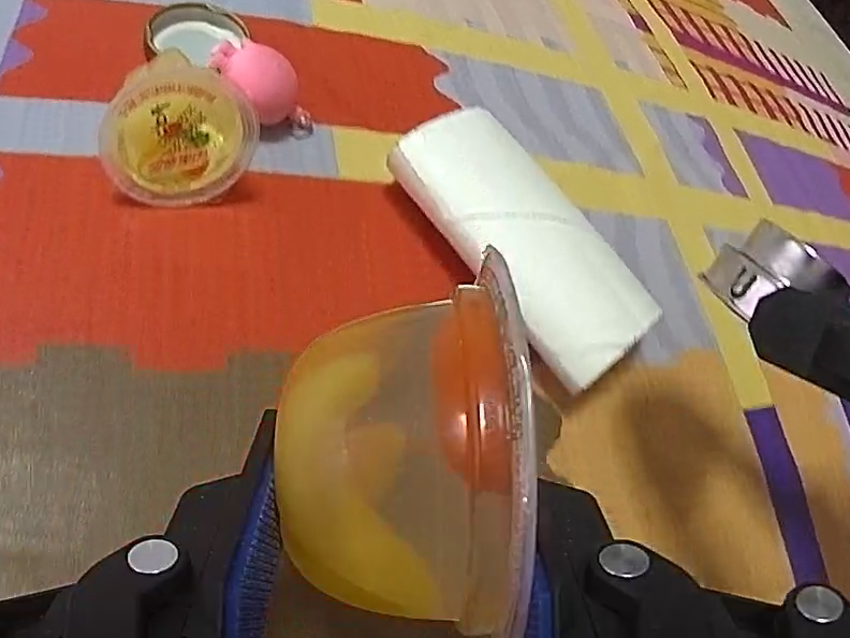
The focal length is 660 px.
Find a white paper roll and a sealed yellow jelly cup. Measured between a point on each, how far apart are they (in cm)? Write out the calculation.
White paper roll: at (519, 238), depth ≈ 20.5 cm
Sealed yellow jelly cup: at (412, 459), depth ≈ 9.4 cm
Gap across the image ≈ 5.3 cm
Depth gap = 20.5 - 9.4 = 11.1 cm
Total distance = √(gap across the image² + depth gap²) = √(5.3² + 11.1²) = 12.3 cm
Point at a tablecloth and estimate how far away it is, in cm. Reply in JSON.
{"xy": [234, 270], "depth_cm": 19.4}
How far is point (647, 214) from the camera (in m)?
0.287
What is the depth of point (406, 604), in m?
0.096
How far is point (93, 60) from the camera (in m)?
0.217
